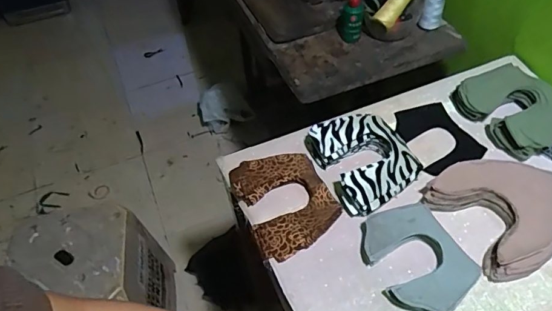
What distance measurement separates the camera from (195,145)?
1707mm

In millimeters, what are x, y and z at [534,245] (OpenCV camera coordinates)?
(338, 117, 569)

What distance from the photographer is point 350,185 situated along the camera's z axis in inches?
25.52

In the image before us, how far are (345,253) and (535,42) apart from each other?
0.545 meters

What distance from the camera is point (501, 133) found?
711mm

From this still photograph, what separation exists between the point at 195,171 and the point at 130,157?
0.276m

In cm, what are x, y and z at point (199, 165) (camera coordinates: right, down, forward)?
(-28.2, 3.6, 163.5)

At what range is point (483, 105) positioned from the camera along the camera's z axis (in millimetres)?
739

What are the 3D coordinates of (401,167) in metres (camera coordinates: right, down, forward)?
(0.190, 0.017, 0.661)

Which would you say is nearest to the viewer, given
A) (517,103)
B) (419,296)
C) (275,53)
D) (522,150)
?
(419,296)

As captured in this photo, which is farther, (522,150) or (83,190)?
(83,190)

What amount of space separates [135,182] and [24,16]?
127.1cm

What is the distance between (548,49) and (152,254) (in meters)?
1.022

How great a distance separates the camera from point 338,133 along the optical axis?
0.708 meters

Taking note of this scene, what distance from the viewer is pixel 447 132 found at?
2.431 ft

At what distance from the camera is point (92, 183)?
1.613 m

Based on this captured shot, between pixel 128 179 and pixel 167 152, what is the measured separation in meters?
0.176

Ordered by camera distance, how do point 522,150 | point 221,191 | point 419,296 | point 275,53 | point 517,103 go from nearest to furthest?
point 419,296, point 522,150, point 517,103, point 275,53, point 221,191

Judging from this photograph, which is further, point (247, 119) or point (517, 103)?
point (247, 119)

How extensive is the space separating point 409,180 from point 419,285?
0.540 feet

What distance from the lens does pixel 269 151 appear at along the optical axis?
2.409ft

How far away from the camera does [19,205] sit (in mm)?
1565

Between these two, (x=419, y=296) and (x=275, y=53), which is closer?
(x=419, y=296)
